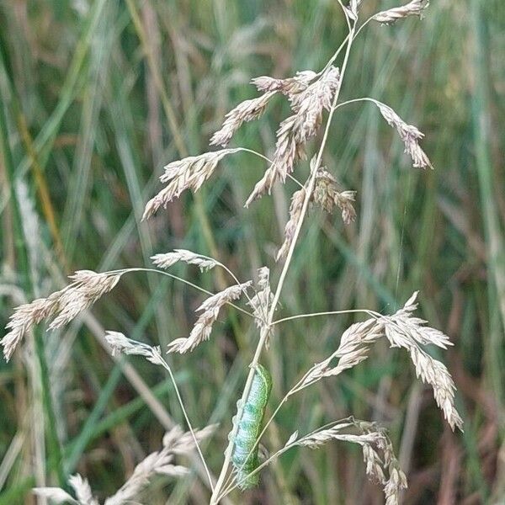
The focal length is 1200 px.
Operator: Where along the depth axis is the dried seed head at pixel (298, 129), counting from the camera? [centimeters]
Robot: about 24.3 centimeters
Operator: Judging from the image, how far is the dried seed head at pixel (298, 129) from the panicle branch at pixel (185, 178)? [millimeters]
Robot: about 25 millimeters
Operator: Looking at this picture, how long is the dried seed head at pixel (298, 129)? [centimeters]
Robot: about 3.3 centimeters
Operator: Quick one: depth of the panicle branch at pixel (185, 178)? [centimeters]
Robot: about 24.7 centimeters
